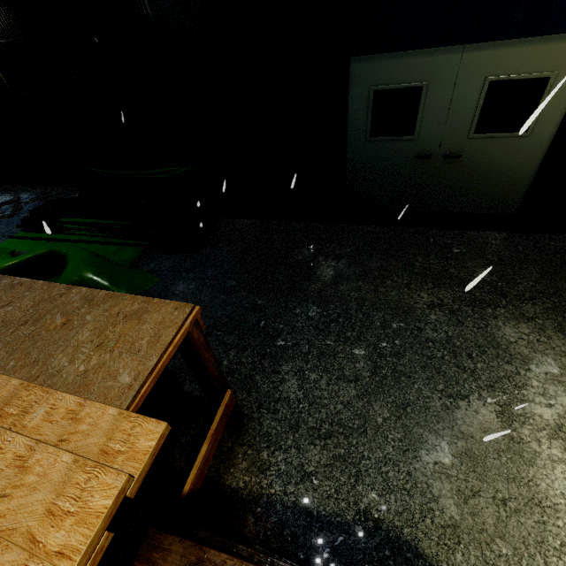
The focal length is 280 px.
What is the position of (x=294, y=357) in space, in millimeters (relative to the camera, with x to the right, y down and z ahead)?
(148, 929, 3518)

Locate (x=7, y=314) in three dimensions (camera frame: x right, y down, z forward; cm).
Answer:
(-197, 22, 202)

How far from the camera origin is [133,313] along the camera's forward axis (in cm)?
189

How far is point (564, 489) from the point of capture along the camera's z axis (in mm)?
2320

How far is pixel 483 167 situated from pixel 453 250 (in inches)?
57.9

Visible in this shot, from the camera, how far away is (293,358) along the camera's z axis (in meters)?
3.51

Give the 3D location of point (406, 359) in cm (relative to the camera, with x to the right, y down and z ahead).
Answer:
(145, 90, 333)

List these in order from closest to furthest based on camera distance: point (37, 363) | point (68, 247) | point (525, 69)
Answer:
point (37, 363) < point (525, 69) < point (68, 247)

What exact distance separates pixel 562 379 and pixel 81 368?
170 inches

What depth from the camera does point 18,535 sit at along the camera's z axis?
3.23ft

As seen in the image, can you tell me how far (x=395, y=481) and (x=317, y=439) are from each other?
75 centimetres

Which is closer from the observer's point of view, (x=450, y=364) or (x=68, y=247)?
(x=450, y=364)

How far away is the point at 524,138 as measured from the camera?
429cm

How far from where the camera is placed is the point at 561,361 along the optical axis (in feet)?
10.2

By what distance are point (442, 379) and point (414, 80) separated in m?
4.21

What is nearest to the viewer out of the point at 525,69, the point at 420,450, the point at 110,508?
the point at 110,508

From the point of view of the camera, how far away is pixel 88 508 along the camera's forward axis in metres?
1.02

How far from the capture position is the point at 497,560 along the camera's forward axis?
2072 millimetres

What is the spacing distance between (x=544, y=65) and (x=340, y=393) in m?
4.99

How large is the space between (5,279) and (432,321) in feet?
14.7

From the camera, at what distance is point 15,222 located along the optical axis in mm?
7488

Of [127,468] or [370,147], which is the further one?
[370,147]
